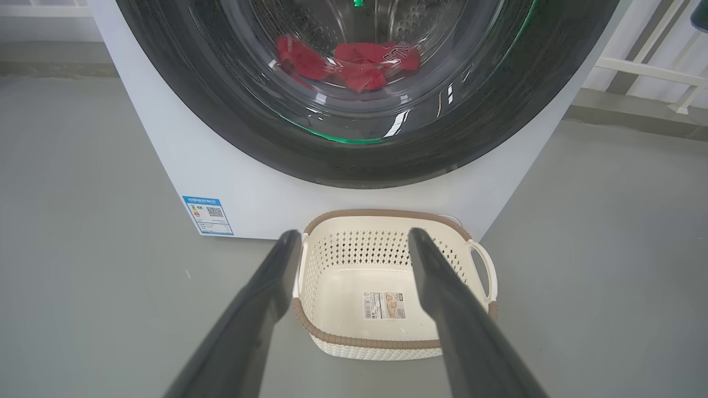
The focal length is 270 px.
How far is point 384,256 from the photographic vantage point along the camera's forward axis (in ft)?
1.80

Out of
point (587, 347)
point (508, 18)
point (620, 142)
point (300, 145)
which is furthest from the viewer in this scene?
point (620, 142)

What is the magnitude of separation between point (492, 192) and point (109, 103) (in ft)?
4.04

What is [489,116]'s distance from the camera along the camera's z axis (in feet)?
1.05

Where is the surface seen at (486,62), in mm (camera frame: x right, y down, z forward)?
(149, -145, 297)

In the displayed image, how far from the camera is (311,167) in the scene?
0.38 m

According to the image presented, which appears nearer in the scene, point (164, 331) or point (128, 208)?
point (164, 331)

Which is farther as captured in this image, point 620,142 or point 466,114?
point 620,142

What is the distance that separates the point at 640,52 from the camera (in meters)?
1.10

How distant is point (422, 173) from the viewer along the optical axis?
37.2 cm

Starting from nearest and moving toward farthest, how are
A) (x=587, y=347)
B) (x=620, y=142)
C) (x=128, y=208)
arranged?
(x=587, y=347) → (x=128, y=208) → (x=620, y=142)

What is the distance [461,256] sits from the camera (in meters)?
0.47

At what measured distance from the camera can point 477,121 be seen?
324 millimetres

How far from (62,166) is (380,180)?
90.2 centimetres

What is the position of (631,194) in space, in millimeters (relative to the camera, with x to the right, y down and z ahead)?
(863, 8, 800)

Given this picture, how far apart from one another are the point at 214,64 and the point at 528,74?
1.132 ft

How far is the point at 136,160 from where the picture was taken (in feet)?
2.42

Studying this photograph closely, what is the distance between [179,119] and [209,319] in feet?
1.11

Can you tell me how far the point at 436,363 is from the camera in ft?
1.45

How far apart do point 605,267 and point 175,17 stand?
912 millimetres

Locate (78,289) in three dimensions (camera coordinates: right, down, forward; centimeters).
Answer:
(-52.3, 18.5, 48.6)

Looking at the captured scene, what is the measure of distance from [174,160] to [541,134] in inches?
21.80

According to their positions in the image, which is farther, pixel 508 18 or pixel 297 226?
pixel 297 226
